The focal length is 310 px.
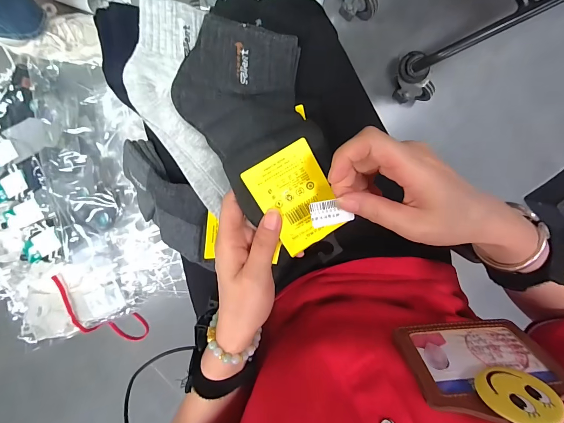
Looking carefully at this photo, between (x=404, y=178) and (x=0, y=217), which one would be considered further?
(x=0, y=217)

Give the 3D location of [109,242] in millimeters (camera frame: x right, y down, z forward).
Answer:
(-394, 69, 726)

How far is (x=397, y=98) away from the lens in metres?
0.74

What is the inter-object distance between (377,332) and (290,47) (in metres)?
0.24

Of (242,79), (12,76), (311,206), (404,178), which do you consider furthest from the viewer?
(12,76)

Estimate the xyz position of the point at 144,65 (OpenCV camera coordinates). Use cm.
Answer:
(-11.9, -12.8, 26.4)

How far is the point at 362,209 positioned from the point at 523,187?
86.6 cm

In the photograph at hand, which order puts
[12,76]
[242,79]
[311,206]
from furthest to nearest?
[12,76]
[242,79]
[311,206]

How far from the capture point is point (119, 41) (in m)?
0.28

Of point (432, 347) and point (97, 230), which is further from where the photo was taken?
point (97, 230)

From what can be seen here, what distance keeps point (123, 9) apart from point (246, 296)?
0.877 feet

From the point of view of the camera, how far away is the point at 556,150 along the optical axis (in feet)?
2.67

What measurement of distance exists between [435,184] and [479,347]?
132mm

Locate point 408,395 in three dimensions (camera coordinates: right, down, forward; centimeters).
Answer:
(8.4, 12.1, 20.6)

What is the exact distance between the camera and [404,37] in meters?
0.74

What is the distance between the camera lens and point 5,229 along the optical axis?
28.58 inches

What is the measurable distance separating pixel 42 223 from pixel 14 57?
0.38 m

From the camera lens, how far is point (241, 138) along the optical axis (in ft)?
0.87

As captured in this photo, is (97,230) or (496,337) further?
(97,230)

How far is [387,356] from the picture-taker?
22.7cm

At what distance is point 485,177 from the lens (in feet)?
2.56

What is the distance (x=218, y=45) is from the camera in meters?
0.24

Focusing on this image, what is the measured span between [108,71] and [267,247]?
232 millimetres
